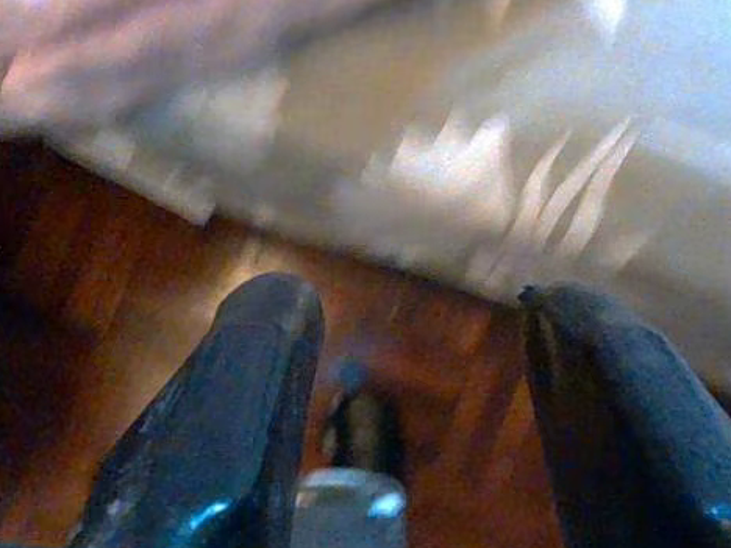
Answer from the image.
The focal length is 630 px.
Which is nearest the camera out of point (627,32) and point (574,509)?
point (574,509)
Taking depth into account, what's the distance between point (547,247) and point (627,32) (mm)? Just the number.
88
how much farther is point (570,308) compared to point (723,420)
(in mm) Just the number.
24
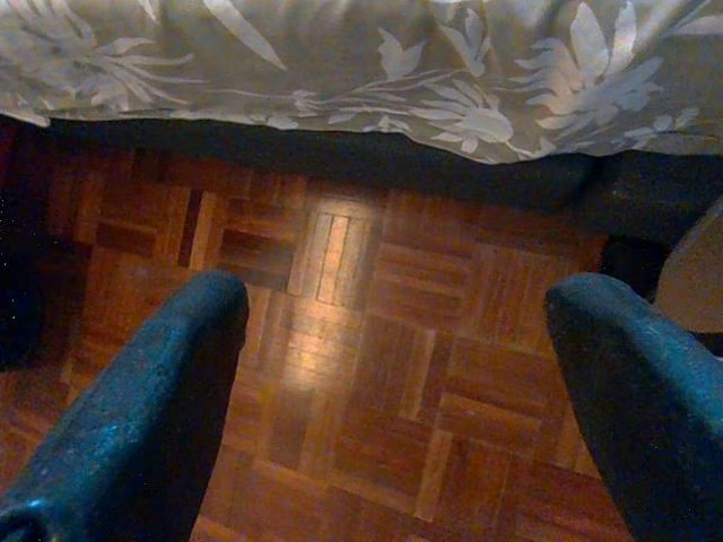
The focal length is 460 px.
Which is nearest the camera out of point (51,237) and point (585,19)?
point (585,19)
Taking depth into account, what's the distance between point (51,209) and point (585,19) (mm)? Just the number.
978
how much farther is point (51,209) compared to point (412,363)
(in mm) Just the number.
174
